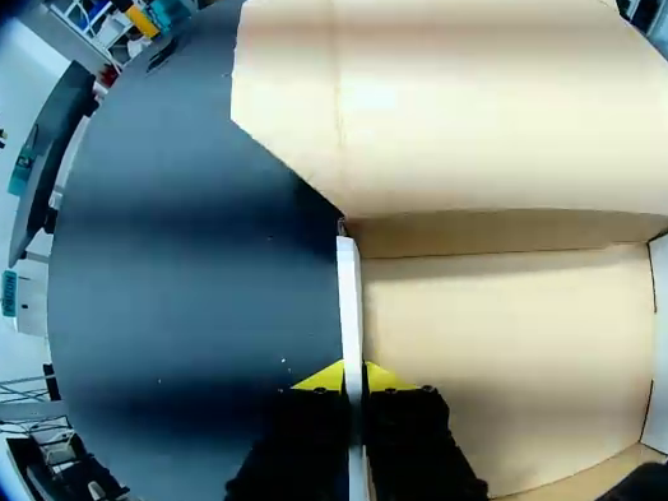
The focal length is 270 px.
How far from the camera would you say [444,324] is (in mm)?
106

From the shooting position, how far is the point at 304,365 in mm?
118

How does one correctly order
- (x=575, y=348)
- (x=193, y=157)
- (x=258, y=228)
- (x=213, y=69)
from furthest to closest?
(x=213, y=69) → (x=193, y=157) → (x=258, y=228) → (x=575, y=348)

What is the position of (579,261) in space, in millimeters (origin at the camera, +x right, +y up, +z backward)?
(116, -4, -88)

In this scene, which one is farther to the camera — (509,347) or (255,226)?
(255,226)

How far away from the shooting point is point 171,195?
167 millimetres

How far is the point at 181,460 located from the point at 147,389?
57 mm

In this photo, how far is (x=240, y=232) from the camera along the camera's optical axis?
14.2 cm

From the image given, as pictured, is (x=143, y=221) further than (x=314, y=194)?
Yes

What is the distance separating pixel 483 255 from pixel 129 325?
0.773ft

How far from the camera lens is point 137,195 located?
7.17 inches

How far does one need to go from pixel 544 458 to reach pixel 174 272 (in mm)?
239

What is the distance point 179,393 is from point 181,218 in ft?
0.371

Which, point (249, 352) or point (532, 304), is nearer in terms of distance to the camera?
point (532, 304)

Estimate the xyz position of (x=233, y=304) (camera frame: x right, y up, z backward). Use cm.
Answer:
(-5.3, -2.8, -13.4)

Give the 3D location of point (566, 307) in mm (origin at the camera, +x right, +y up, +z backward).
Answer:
(106, -25, -87)

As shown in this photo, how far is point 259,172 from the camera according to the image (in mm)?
148

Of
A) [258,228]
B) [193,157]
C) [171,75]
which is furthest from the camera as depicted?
[171,75]

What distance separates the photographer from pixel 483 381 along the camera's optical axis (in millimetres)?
95

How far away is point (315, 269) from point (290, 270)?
13mm

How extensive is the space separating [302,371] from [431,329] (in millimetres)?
62

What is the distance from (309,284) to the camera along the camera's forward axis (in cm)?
12.6

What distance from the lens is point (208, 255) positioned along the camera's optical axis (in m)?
0.145
